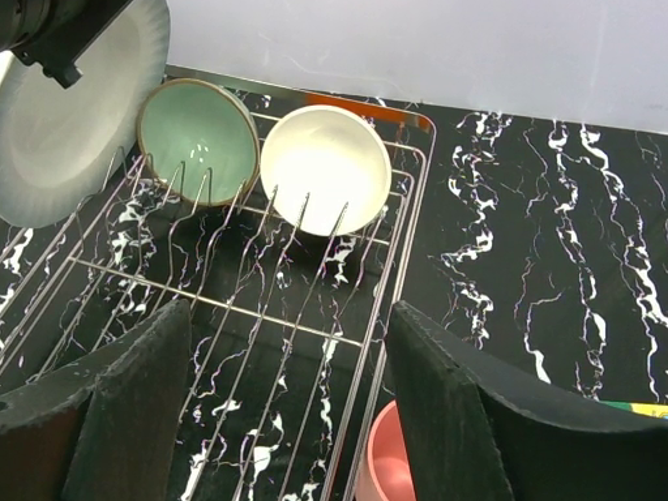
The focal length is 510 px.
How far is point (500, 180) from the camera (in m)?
0.560
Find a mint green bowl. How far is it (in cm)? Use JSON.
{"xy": [196, 124], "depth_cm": 48.0}
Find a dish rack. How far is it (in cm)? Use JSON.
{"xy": [291, 305], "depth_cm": 46.7}
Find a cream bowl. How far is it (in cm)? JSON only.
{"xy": [326, 166], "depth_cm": 45.9}
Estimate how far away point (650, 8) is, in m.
0.500
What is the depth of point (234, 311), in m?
0.464
